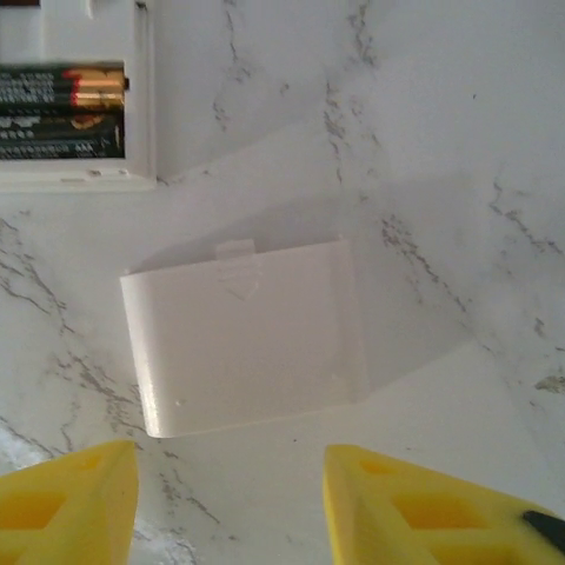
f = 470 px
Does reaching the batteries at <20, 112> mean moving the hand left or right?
Left.
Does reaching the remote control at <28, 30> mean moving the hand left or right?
Left.
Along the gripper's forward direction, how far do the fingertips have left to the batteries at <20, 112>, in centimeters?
3.6 cm.
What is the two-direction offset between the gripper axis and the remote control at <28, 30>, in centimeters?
4.3 cm to the left and 8.0 cm up.
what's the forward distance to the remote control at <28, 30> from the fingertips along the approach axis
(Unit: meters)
0.039 m.
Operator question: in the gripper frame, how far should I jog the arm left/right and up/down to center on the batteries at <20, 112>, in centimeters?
4.6 cm to the left and 6.4 cm up.
